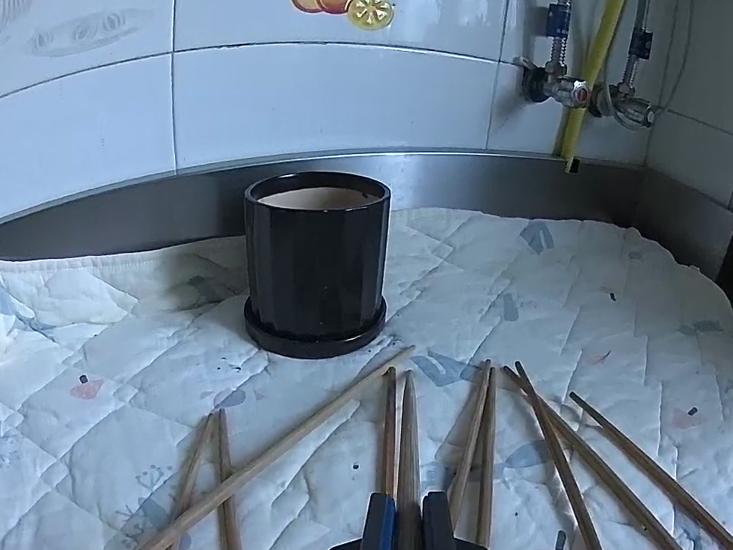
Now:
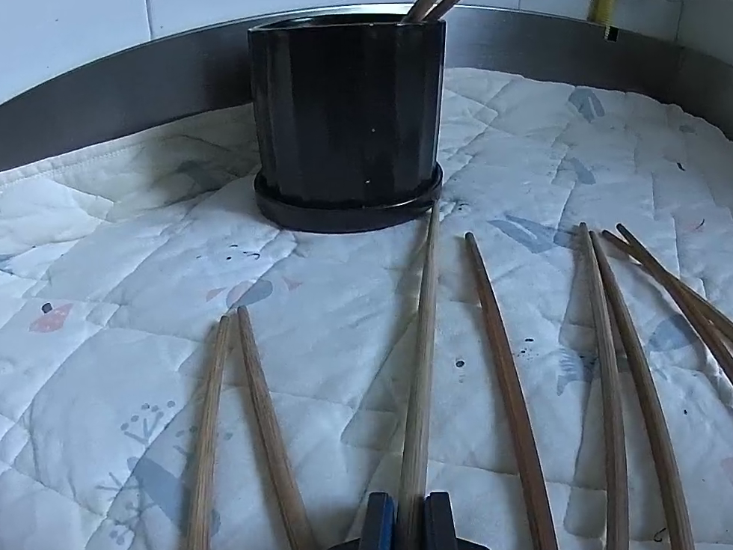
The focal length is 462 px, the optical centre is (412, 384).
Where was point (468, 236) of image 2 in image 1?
[391, 370]
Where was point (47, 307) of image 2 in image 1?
[83, 379]
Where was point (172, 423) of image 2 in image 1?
[168, 480]
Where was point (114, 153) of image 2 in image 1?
[141, 263]
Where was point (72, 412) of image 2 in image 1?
[101, 461]
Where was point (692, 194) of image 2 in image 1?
[612, 325]
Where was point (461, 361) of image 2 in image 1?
[356, 465]
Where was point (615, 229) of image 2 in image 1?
[514, 365]
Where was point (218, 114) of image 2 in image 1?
[223, 241]
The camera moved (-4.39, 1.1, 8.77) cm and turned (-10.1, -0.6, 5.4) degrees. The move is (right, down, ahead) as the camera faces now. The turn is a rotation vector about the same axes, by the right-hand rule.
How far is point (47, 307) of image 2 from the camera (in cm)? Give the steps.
Same point in image 1: (83, 379)
Lens distortion: too large to triangulate
Estimated depth ≈ 18.9 cm
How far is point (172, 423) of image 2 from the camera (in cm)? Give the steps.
Same point in image 1: (168, 480)
Lens distortion: too large to triangulate
Estimated depth ≈ 14.8 cm
